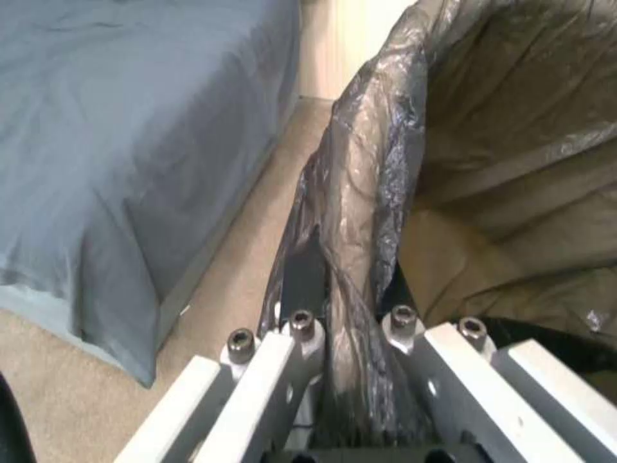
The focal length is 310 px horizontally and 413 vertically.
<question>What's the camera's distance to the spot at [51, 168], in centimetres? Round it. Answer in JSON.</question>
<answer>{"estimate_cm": 40}</answer>
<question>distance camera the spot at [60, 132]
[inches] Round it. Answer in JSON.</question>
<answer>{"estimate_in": 18}</answer>
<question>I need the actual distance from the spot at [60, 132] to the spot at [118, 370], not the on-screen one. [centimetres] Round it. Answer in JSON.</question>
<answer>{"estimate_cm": 34}</answer>
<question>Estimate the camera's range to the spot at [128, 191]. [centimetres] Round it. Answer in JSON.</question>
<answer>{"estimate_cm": 41}</answer>
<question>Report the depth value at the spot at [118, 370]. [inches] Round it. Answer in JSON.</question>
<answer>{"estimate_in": 24}</answer>
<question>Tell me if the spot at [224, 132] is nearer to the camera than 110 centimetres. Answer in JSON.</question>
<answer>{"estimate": true}</answer>
